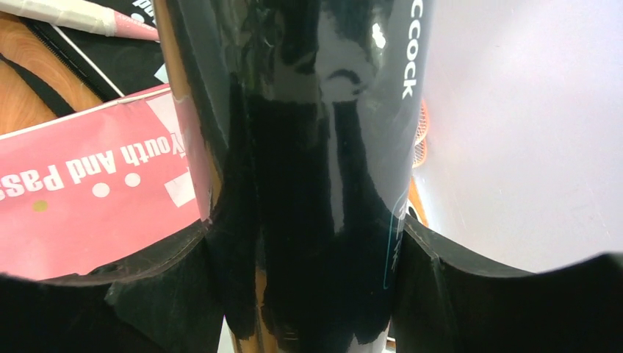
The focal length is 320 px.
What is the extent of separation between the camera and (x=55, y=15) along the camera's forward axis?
10.19 inches

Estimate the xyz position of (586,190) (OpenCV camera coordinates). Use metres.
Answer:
(0.389, 0.021, 0.436)

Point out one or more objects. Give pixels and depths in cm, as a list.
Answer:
- black tube [294, 110]: 6.7 cm

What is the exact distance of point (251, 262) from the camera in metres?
0.086

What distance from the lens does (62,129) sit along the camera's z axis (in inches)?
9.45

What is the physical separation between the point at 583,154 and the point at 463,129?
0.169 m

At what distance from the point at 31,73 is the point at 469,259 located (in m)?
0.338

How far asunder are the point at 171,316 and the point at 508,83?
578 millimetres

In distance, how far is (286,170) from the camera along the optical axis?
7.3 centimetres

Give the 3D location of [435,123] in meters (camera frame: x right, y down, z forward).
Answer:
(0.238, -0.095, 0.589)

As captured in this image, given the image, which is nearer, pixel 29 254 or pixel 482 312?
pixel 482 312

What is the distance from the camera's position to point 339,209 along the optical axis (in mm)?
79

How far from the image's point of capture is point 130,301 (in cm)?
6.4

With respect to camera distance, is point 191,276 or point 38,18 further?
point 38,18

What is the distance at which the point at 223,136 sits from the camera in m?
0.073

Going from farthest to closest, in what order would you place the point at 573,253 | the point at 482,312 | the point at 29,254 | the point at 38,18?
the point at 573,253, the point at 38,18, the point at 29,254, the point at 482,312

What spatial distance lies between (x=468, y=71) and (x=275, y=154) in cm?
57.6

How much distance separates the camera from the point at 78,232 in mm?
233
